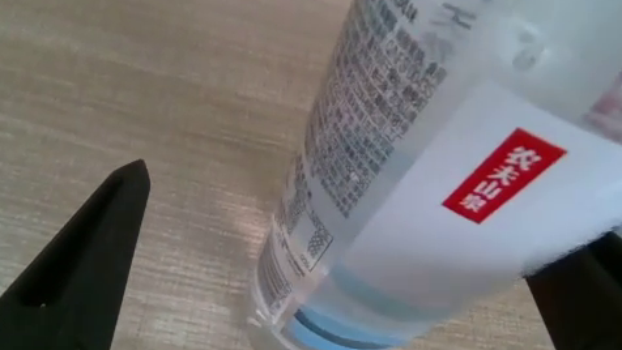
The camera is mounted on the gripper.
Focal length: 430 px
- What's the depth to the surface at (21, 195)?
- Its depth is about 174 millimetres.
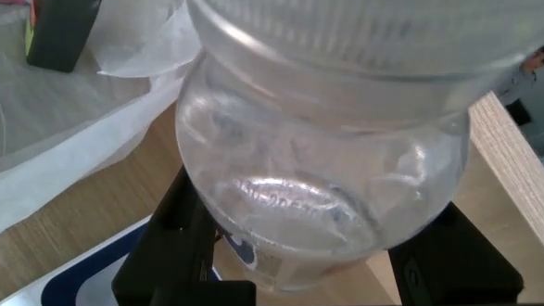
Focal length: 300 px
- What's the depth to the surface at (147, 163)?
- Its depth is about 272 millimetres.
